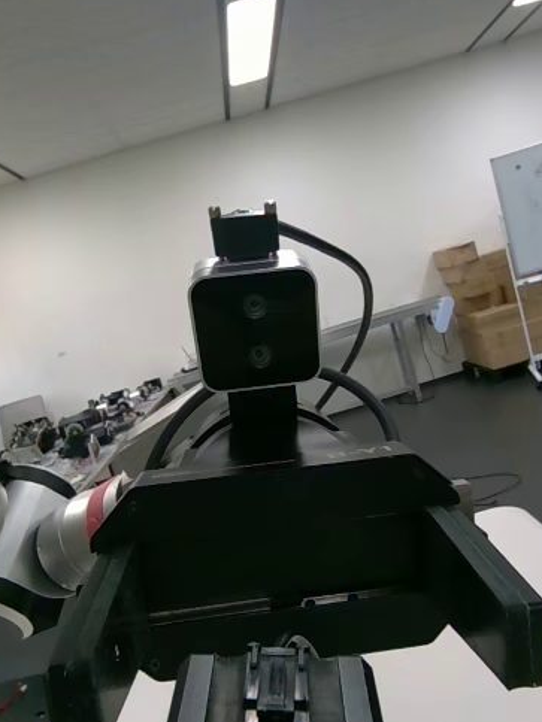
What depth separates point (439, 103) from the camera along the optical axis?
181.67 inches

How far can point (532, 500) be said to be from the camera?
2516mm

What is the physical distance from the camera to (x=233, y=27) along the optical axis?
333.6 cm

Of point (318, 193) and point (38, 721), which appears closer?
point (38, 721)

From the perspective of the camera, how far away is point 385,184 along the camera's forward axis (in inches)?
183.72

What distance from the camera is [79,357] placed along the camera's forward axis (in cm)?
478.3

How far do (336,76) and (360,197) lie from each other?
88.6cm

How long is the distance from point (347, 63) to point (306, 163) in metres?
0.763

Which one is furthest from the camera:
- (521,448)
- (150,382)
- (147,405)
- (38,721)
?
(150,382)

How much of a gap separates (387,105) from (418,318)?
1.689m

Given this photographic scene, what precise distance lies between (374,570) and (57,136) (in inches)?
179.39

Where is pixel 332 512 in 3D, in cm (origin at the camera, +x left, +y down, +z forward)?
(-1.8, 4.6, 17.5)

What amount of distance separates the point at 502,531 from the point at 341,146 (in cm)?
418.6

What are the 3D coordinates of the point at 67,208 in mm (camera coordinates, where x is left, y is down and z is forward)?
(1602, -1206, 4712)

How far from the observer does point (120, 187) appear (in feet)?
15.410

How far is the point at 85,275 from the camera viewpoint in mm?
4744

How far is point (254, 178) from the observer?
468.3 centimetres

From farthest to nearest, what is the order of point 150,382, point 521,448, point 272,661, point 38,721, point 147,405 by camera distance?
1. point 150,382
2. point 147,405
3. point 521,448
4. point 38,721
5. point 272,661

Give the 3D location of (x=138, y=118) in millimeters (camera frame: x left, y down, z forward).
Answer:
(937, -1713, 4229)

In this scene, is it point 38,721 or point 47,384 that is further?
point 47,384

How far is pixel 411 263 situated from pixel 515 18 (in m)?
1.846

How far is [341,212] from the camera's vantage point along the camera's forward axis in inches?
184.71

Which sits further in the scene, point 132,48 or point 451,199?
point 451,199
